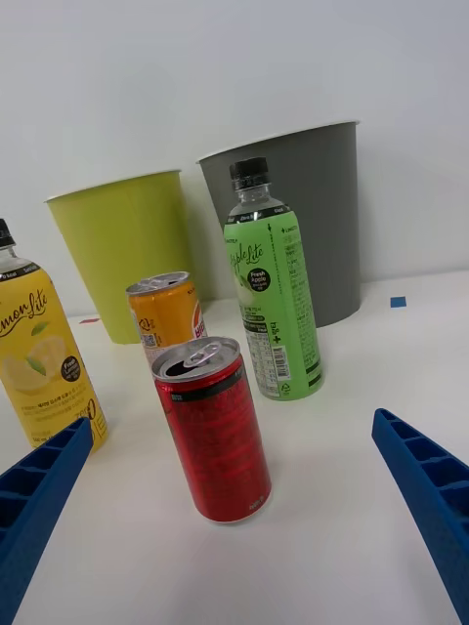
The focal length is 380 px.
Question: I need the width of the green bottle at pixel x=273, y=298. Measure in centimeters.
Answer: roughly 6.1 cm

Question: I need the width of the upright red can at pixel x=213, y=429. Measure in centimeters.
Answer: roughly 5.0 cm

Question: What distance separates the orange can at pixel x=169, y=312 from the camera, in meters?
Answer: It's 0.284 m away.

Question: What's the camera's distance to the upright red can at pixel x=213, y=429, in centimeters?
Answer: Maybe 20.8 cm.

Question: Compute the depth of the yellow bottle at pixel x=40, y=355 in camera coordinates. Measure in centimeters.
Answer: 29.5 cm or so.

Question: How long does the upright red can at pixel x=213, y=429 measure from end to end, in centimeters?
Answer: around 11.3 cm

